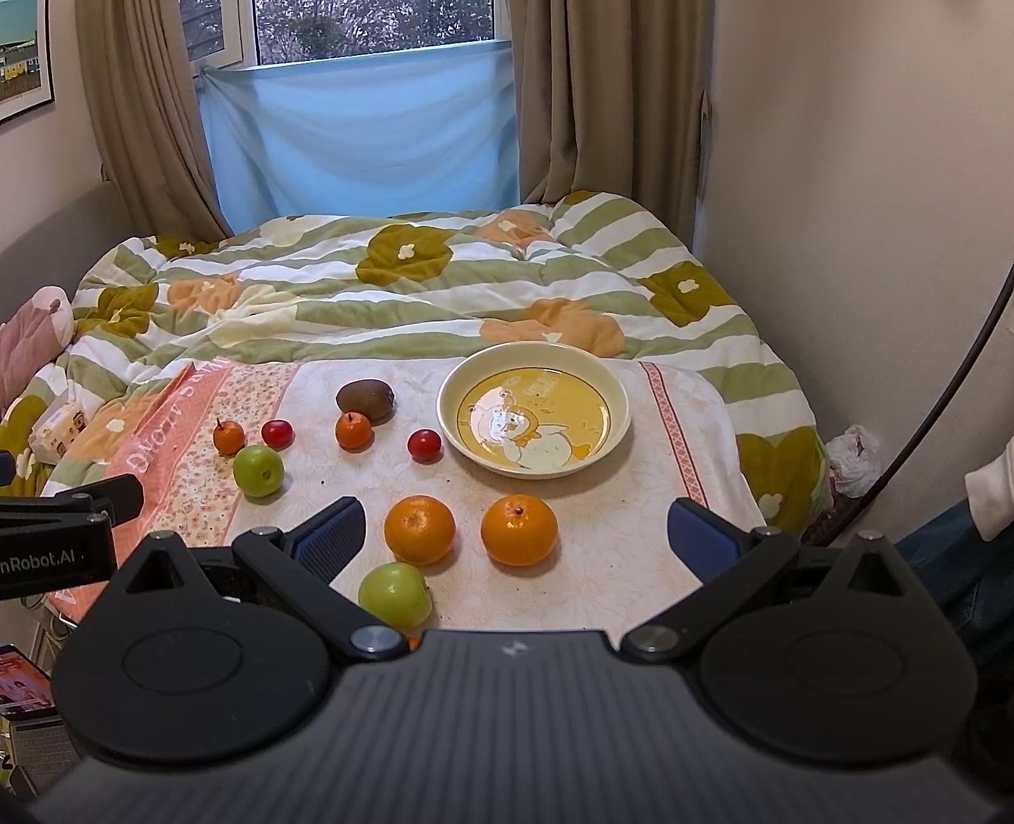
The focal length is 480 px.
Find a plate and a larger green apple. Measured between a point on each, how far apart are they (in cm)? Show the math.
Plate: at (526, 407), depth ≈ 52.0 cm
Larger green apple: at (258, 470), depth ≈ 40.8 cm
Offset in the image plane ≈ 26.7 cm
Depth offset = 52.0 - 40.8 = 11.2 cm
Distance = √(offset in the image plane² + depth offset²) = √(26.7² + 11.2²) = 29.0 cm
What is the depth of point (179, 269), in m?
1.15
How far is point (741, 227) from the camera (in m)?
1.24
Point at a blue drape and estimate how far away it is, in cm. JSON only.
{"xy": [417, 130], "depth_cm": 145.0}
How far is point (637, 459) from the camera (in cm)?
46.7
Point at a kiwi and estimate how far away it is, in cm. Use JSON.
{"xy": [371, 399], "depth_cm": 49.7}
